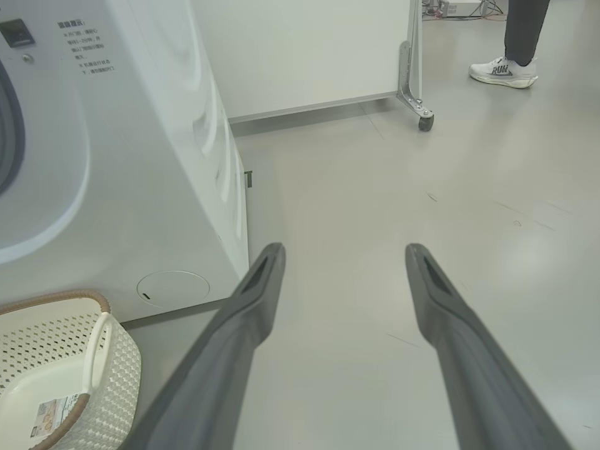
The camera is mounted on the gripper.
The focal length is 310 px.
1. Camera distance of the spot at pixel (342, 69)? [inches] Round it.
40 inches
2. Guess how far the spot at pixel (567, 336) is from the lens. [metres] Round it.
0.44 metres
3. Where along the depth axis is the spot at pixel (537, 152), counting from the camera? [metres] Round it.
0.82 metres
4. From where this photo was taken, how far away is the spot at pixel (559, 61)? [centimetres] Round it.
133 centimetres
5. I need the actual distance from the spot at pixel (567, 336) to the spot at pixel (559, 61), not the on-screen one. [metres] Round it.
1.53 metres
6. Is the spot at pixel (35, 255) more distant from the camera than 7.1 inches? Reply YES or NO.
YES
